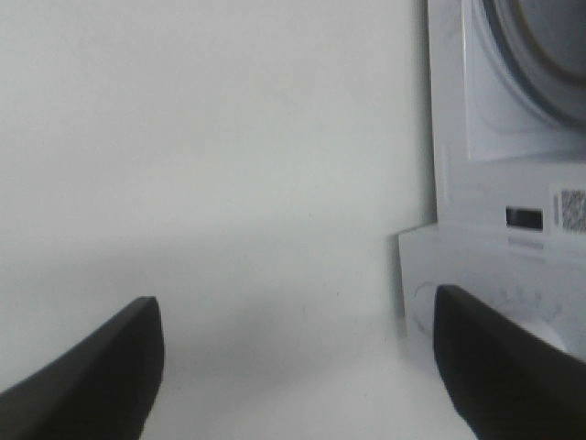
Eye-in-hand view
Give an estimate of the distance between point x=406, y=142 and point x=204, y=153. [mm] 148
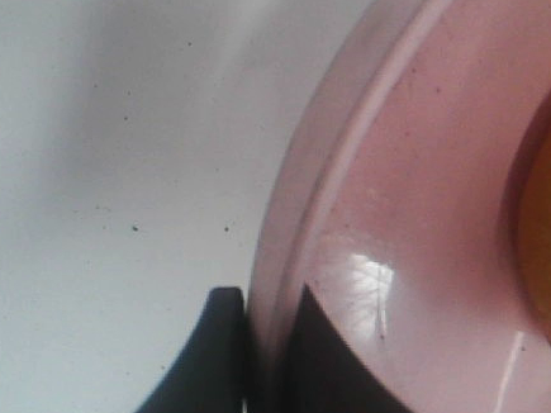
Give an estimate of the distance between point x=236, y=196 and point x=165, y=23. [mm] 63
